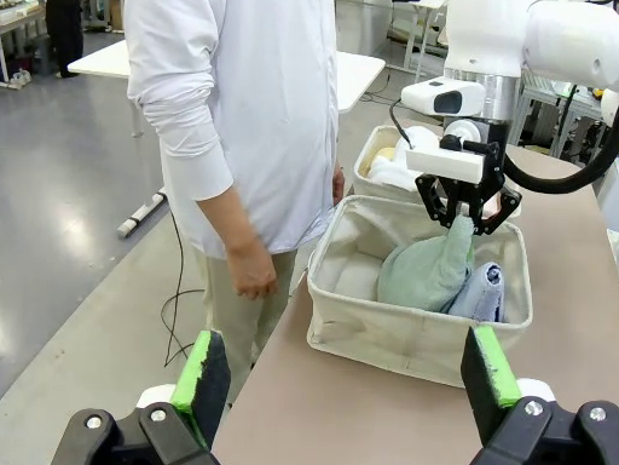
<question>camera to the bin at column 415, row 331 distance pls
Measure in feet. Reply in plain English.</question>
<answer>The bin at column 415, row 331 has a depth from the camera of 1.7 feet.</answer>
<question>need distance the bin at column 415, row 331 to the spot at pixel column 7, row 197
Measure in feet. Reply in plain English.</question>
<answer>The actual distance between the bin at column 415, row 331 and the spot at pixel column 7, row 197 is close to 8.5 feet.</answer>
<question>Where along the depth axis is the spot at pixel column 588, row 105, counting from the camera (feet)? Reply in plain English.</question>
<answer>The camera is separated from the spot at pixel column 588, row 105 by 6.4 feet.</answer>
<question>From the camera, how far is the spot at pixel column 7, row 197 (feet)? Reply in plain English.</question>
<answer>Measured from the camera, the spot at pixel column 7, row 197 is 7.2 feet away.</answer>
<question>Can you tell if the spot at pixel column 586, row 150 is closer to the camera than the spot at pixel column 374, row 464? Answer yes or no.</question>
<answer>No</answer>
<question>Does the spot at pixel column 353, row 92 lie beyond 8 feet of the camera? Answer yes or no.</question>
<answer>No</answer>
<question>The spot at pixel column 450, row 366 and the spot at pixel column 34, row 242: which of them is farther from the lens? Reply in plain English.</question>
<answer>Between the spot at pixel column 450, row 366 and the spot at pixel column 34, row 242, the one lying at greater depth is the spot at pixel column 34, row 242.</answer>
